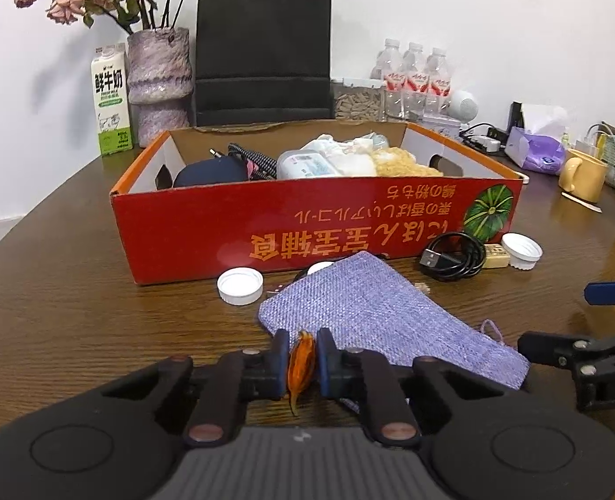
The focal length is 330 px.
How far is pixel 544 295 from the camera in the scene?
221mm

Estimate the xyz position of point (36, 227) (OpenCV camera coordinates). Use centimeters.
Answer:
(-33.2, -3.0, 30.3)

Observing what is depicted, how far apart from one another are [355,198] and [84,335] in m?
0.20

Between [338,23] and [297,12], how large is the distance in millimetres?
154

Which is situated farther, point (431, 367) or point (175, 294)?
point (175, 294)

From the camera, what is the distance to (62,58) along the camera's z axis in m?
0.52

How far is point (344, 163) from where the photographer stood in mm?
310

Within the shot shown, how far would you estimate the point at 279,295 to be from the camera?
0.20 m

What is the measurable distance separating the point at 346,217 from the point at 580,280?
0.25 meters

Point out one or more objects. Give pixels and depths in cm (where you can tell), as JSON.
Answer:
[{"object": "small orange dried pod", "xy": [300, 363]}, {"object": "red cardboard box", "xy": [306, 220], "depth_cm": 21.7}, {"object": "smaller white cap", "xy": [240, 285], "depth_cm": 21.1}, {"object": "purple cloth pouch", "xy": [376, 308], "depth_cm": 19.7}]

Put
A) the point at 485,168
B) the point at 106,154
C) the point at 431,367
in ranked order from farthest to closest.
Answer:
the point at 106,154 → the point at 485,168 → the point at 431,367

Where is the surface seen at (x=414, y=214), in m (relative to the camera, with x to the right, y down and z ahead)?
(0.079, -0.026, 0.235)

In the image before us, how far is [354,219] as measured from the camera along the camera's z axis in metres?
0.23

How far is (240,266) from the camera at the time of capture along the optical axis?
227 mm

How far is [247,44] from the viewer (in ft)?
1.71

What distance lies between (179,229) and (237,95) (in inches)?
18.22

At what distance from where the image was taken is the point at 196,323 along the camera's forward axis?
0.19m

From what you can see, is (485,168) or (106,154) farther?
(106,154)
